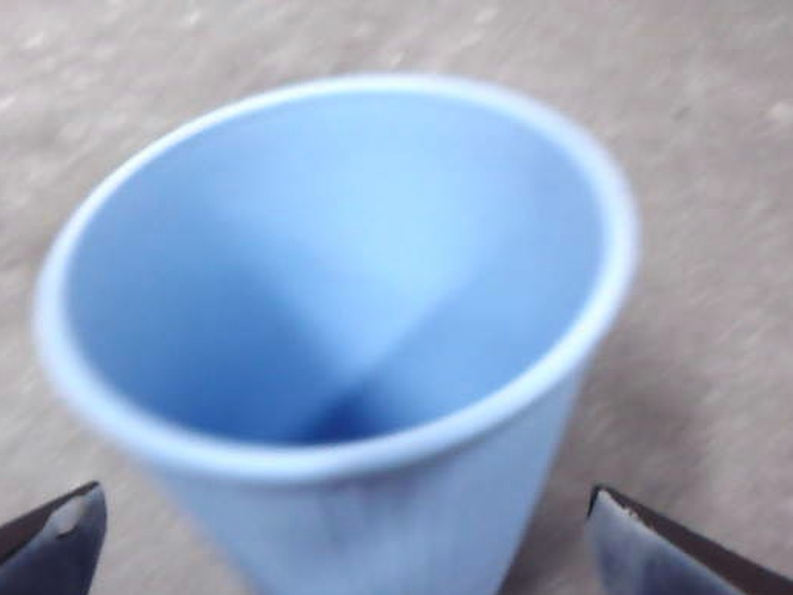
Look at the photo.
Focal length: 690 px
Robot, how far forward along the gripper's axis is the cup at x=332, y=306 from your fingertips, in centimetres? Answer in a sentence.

The approach-axis offset between the TCP and the cup at x=332, y=306 is 2.8 centimetres.

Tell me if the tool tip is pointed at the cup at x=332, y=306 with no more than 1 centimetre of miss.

no

